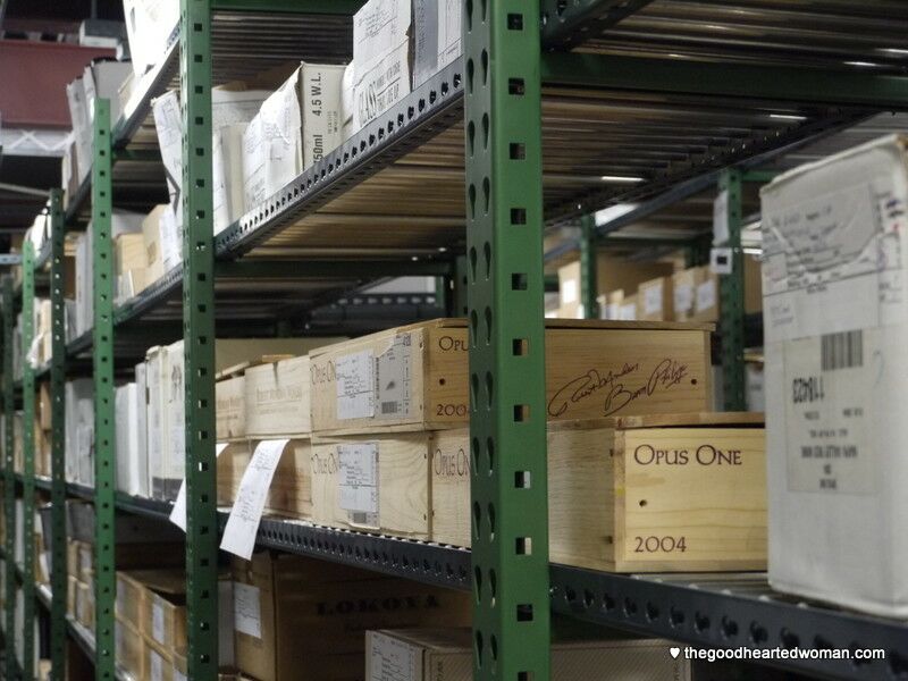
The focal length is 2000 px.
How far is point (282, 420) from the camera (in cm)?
318.5
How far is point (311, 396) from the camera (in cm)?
301.7
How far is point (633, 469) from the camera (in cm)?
207.1
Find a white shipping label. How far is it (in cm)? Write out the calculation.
Pixel: (832, 412)
Edges: (829, 492), (834, 334)
Apparent span = √((834 − 829)² + (492 − 334)²) = 158 px
Physical span ≈ 14.2 cm
Depth = focal length × physical span ÷ apparent span = 2000 × 14.2 ÷ 158 = 179.7 cm
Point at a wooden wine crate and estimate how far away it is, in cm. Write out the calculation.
Pixel: (572, 373)
Edges: (313, 387), (708, 363)
Apparent span = √((708 − 313)² + (387 − 363)²) = 396 px
Physical span ≈ 50.9 cm
Depth = focal length × physical span ÷ apparent span = 2000 × 50.9 ÷ 396 = 257.1 cm
